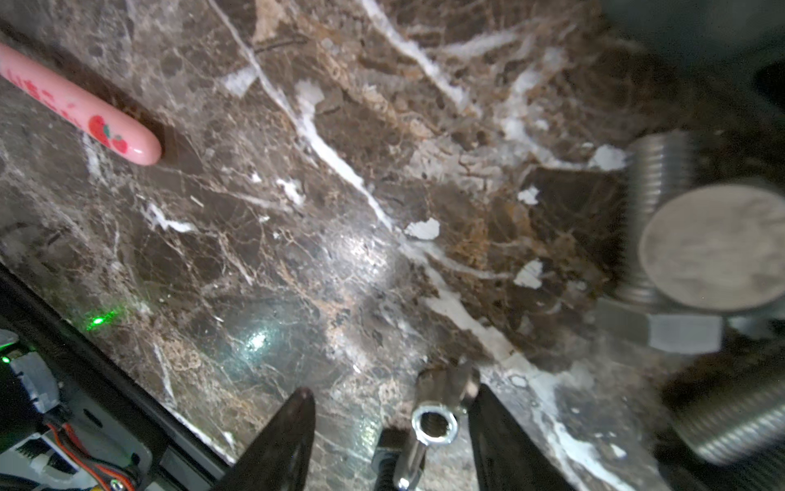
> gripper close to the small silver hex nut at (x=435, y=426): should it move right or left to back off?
left
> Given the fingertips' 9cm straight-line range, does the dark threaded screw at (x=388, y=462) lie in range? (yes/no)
yes
